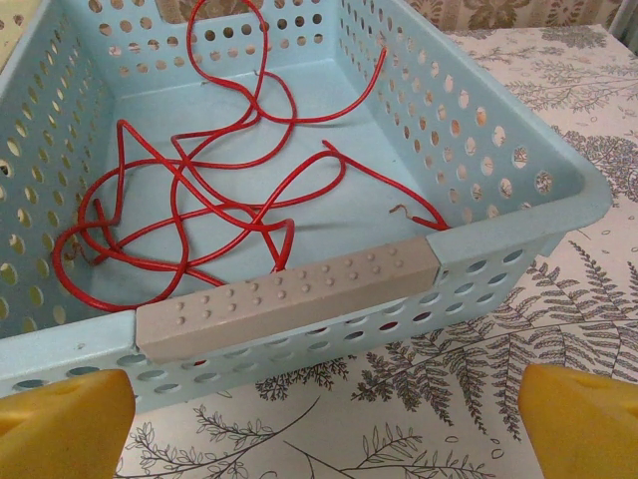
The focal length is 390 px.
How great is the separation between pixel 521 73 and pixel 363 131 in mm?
162

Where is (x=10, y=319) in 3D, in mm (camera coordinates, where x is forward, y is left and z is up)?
(136, 110, -29)

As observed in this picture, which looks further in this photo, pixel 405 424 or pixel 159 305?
pixel 405 424

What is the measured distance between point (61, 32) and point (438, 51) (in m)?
0.24

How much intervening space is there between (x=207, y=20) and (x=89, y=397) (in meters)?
0.30

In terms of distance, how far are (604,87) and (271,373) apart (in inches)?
13.35

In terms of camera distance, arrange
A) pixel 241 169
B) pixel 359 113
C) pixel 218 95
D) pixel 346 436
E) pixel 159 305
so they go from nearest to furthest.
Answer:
pixel 159 305, pixel 346 436, pixel 241 169, pixel 359 113, pixel 218 95

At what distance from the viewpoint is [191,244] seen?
21.7cm

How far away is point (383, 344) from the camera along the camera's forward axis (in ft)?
0.57

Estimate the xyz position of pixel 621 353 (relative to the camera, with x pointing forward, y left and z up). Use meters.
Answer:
(0.169, -0.132, -0.050)

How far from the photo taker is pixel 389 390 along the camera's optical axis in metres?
0.16

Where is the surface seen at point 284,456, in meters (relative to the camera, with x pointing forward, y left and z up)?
(0.149, 0.014, -0.084)

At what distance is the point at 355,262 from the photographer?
0.10 meters

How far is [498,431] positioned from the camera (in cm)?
15.1

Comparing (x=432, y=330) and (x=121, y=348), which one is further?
(x=432, y=330)

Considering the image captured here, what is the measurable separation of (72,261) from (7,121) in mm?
68

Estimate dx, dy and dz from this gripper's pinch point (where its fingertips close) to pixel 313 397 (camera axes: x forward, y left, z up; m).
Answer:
(0.070, 0.005, -0.031)

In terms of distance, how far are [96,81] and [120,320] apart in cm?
26.4

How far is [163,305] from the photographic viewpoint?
0.10 m

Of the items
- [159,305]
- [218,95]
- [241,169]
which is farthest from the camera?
[218,95]

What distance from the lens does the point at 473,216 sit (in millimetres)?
189

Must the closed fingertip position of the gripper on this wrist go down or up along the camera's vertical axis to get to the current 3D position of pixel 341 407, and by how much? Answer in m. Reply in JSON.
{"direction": "down", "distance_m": 0.034}

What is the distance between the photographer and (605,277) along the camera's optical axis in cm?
19.5

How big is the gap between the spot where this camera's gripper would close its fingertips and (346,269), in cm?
3.0

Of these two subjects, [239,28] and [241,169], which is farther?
[239,28]

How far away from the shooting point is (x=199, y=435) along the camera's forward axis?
0.508 ft

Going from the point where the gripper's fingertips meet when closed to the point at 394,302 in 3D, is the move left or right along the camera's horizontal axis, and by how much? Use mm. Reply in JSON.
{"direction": "right", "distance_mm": 24}
